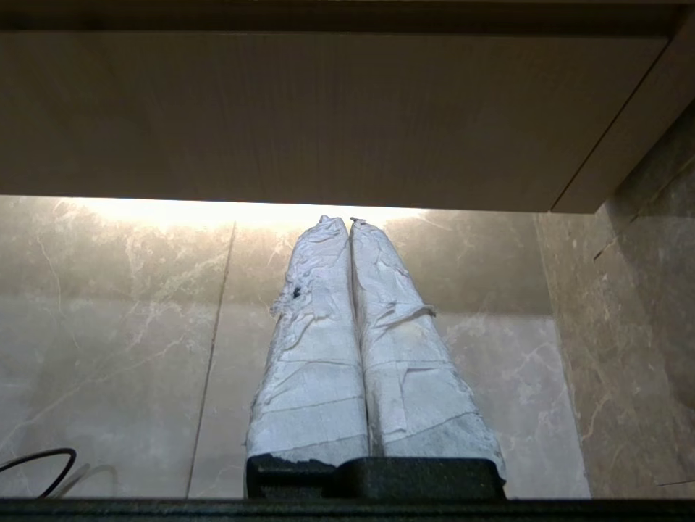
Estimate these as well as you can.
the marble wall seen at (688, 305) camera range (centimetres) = 53
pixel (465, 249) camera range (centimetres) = 85
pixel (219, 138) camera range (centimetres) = 54
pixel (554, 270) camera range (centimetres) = 80
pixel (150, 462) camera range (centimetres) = 65
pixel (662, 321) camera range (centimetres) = 56
